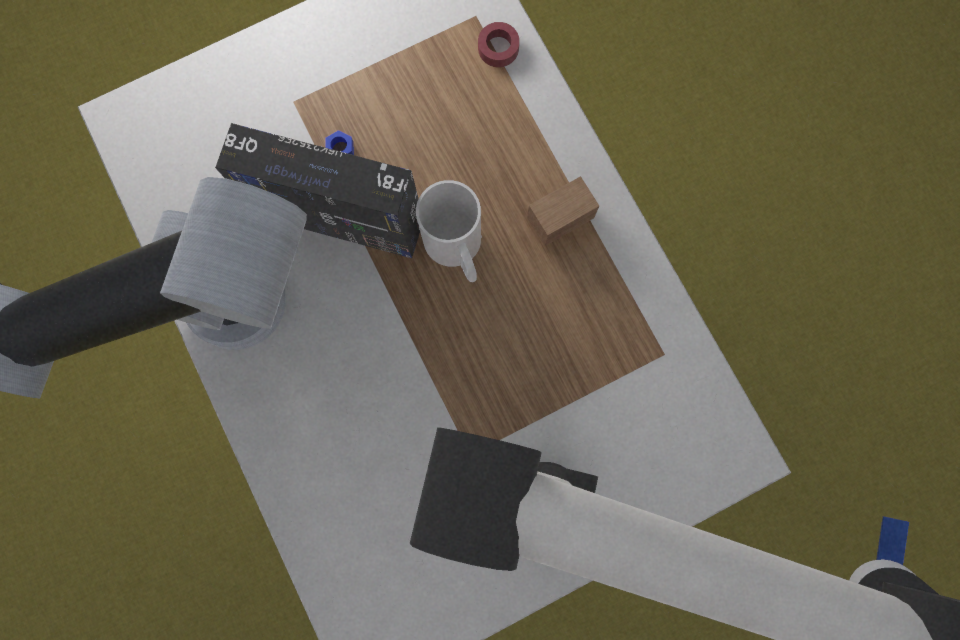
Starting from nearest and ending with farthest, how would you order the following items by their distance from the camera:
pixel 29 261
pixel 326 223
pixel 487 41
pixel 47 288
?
pixel 47 288 → pixel 326 223 → pixel 487 41 → pixel 29 261

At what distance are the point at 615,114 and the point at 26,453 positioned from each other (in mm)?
1470

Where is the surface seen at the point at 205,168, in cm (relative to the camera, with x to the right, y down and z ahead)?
(-34.4, -19.0, 100.9)

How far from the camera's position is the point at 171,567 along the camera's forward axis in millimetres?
1648

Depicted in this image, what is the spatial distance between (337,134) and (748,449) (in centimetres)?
62.4

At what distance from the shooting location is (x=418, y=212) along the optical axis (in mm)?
884

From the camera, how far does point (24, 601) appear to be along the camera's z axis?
1.64 meters

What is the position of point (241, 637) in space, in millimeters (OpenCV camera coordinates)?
(-481, 641, 1622)

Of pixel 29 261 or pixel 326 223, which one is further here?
pixel 29 261

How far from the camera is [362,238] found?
0.95 metres

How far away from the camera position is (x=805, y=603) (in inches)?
18.14

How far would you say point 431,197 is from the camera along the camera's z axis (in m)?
0.92

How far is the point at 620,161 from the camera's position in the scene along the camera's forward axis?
1.80m

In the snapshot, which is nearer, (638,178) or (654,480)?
(654,480)

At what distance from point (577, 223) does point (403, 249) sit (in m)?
0.21

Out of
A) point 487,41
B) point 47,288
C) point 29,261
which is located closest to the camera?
point 47,288

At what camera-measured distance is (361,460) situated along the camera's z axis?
0.94m

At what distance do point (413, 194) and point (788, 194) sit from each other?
1.19m

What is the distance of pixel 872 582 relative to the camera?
0.60m

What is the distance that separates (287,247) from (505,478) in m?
0.31

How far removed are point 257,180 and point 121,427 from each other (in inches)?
42.54

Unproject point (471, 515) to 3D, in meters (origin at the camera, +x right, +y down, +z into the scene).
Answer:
(-0.004, 0.102, 0.420)

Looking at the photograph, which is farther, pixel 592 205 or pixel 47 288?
pixel 592 205
